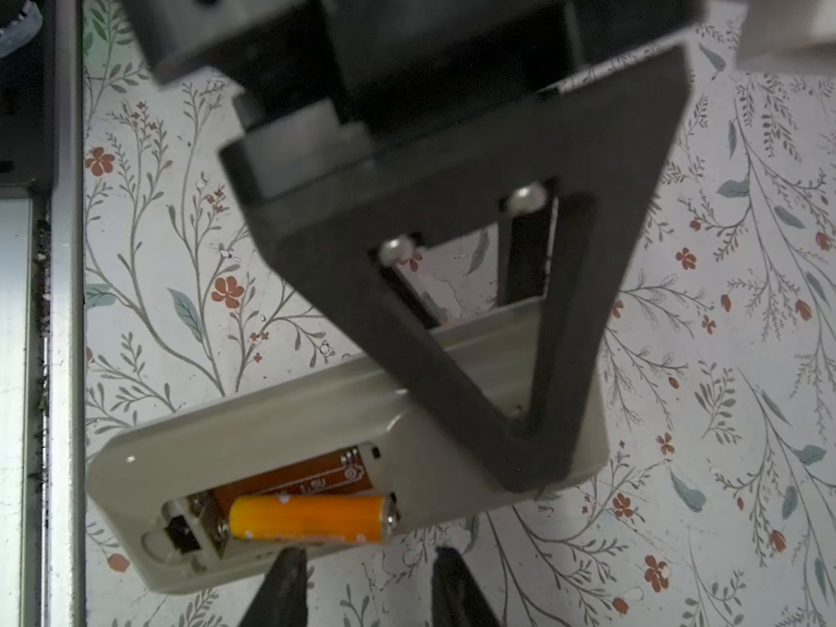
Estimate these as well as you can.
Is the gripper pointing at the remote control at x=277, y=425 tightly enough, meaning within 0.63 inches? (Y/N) N
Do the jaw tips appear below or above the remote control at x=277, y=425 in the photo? below
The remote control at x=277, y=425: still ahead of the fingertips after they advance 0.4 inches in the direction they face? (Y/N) Y
